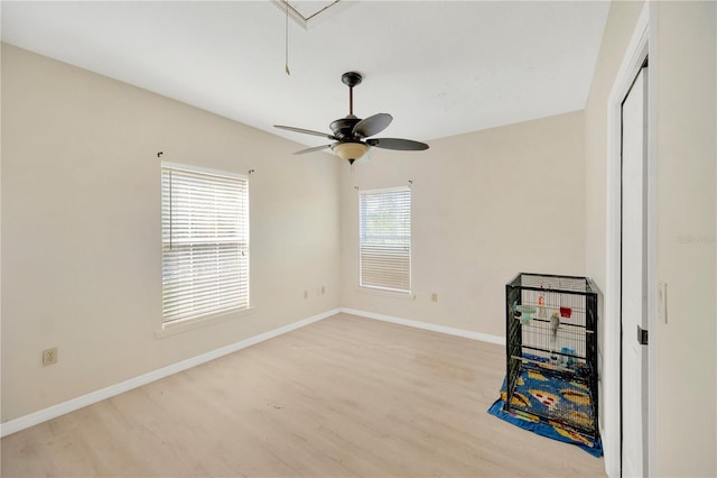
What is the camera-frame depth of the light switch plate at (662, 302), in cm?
86.7
